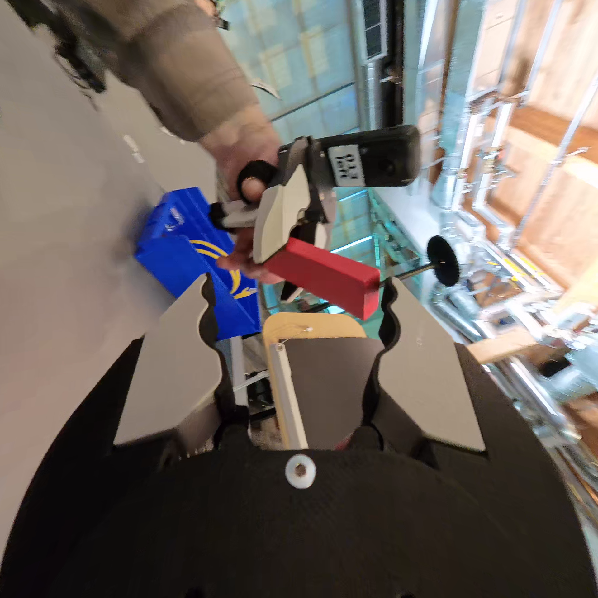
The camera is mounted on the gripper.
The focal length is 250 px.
(1) Which is closer to where the photo was taken from, point column 470, row 54 or point column 219, row 285?
Solution: point column 219, row 285
(2) Which is closer: point column 144, row 179, point column 231, row 10?
Solution: point column 144, row 179
(3) how far away is point column 477, row 325 from the camera in this shot
In feet, please. Leave out the unit.
Solution: 9.4
(4) Quick one: depth of point column 524, row 108, in feet? Leave out the unit.
Solution: 7.9
(5) How far apart, point to point, are point column 470, row 54 and point column 231, row 10, in feet? Leave out the unit.
Solution: 10.9
